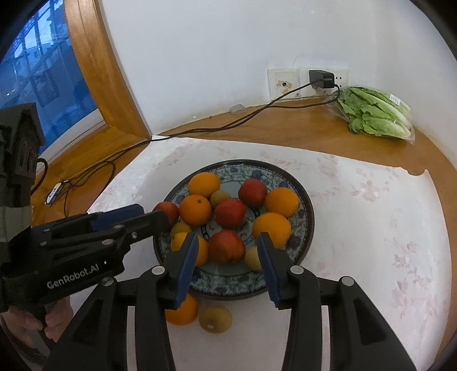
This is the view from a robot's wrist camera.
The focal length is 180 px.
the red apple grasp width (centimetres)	3.2
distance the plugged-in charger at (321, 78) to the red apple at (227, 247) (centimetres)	41.9
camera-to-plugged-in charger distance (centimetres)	31.1
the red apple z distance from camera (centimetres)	14.5
